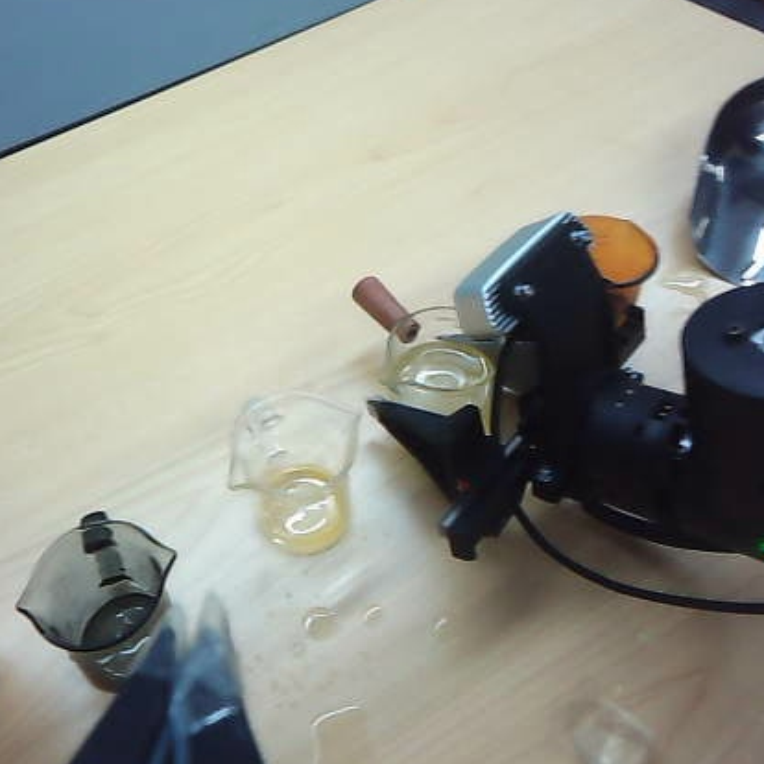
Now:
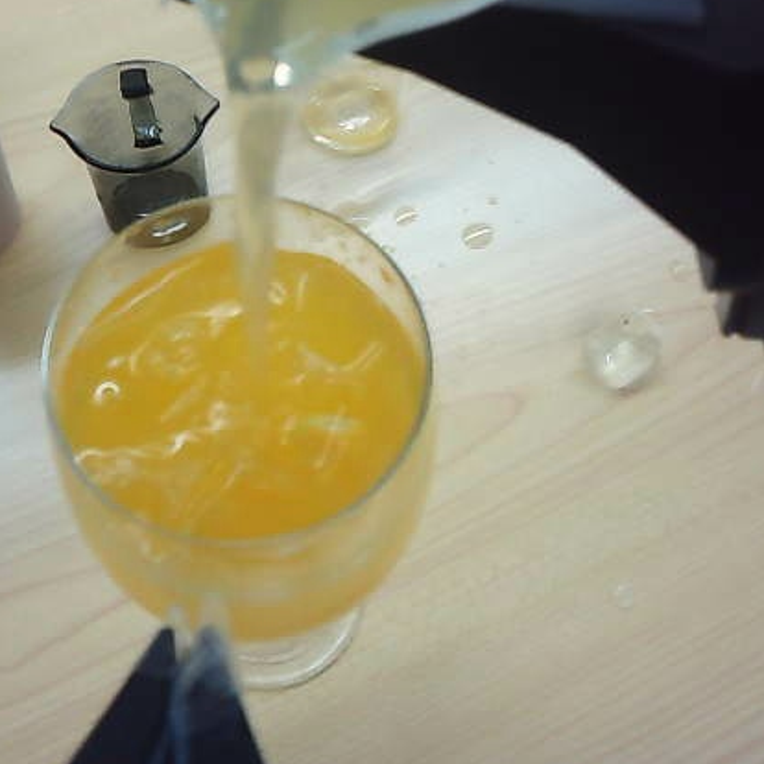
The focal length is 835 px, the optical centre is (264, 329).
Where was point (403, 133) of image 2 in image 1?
[356, 523]
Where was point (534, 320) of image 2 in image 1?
[519, 718]
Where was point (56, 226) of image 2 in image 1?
[32, 682]
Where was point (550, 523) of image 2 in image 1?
out of view
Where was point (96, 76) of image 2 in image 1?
[58, 544]
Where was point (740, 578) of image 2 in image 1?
out of view
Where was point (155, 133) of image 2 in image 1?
[121, 571]
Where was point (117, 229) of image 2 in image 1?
[92, 680]
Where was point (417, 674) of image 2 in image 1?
out of view
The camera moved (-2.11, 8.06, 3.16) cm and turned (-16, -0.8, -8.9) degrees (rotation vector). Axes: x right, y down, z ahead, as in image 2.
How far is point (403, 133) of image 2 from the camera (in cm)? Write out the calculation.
Same point in image 1: (356, 523)
Lens distortion: small
With the camera's turn undone = (356, 523) rotated by (16, 0.8, 8.9) degrees = (353, 300)
Parallax in y = 300 − 133 = 167 px
Pixels from centre = 300 − 329 = -29 px
Depth = (focal length × move down − pixels from centre × move ahead) ÷ parallax = (835 × 8.06 − (-29) × 3.16) ÷ 167 = (6730.1 − (-91.64)) ÷ 167 = 6821.74 ÷ 167 = 40.8 cm
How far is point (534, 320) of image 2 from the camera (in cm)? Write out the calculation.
Same point in image 1: (519, 718)
Lens distortion: small
With the camera's turn undone = (519, 718) rotated by (16, 0.8, 8.9) degrees = (468, 494)
Parallax in y = 494 − 320 = 174 px
Pixels from centre = 494 − 329 = 165 px
Depth = (focal length × move down − pixels from centre × move ahead) ÷ parallax = (835 × 8.06 − 165 × 3.16) ÷ 174 = (6730.1 − 521.4) ÷ 174 = 6208.7 ÷ 174 = 35.7 cm
